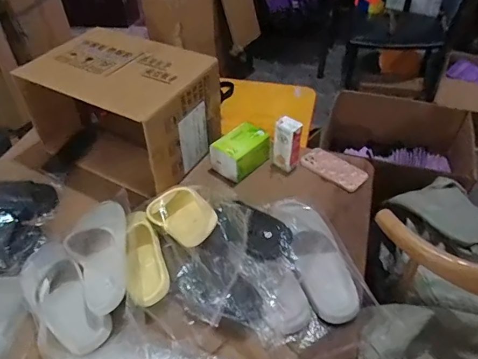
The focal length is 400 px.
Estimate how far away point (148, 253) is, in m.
0.754
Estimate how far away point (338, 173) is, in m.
1.013
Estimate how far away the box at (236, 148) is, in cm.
101.9
